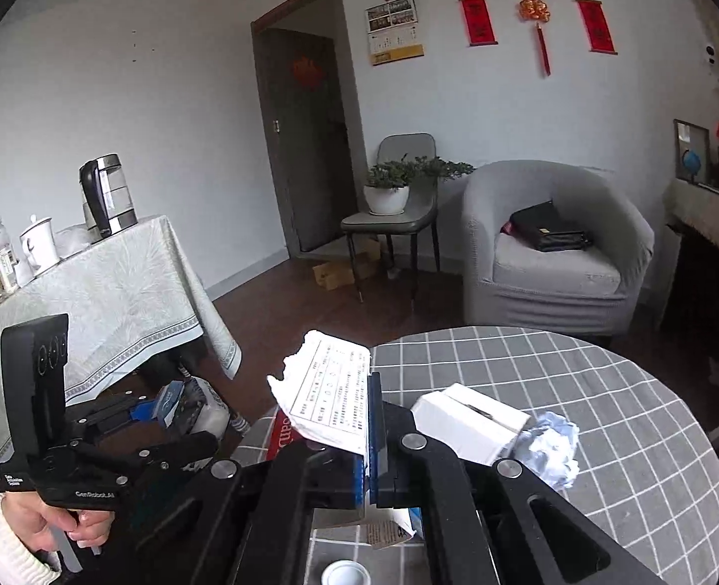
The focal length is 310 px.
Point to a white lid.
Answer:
[345, 578]

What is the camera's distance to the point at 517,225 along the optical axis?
3.785 feet

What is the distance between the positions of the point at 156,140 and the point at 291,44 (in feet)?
4.698

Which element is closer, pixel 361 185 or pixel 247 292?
pixel 247 292

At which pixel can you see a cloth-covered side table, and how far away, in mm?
[116,283], 496 mm

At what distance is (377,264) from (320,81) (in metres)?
1.847

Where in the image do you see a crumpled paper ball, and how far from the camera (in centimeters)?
(550, 444), 17.4 centimeters

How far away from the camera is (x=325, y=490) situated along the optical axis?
2.69 inches

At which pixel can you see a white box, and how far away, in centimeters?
(471, 423), 19.3 centimeters

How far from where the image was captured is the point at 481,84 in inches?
46.70

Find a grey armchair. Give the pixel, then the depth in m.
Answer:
[556, 254], 0.930 m

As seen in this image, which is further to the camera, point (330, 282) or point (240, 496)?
point (330, 282)

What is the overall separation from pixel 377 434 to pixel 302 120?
2691mm

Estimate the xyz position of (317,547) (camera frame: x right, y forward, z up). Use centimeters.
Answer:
(-3.2, 16.4, -18.4)

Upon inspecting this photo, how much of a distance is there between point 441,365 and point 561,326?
85.2cm

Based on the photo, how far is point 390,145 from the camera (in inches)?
62.02

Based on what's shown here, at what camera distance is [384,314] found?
1477mm

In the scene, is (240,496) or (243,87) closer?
(240,496)

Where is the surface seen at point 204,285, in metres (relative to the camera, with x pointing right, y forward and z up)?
(-1.075, 1.940, 0.056)

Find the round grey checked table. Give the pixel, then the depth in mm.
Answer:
(615,389), 231 mm

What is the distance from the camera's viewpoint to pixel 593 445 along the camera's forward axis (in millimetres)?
188

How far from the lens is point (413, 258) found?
1.355m

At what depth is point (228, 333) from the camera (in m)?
0.707
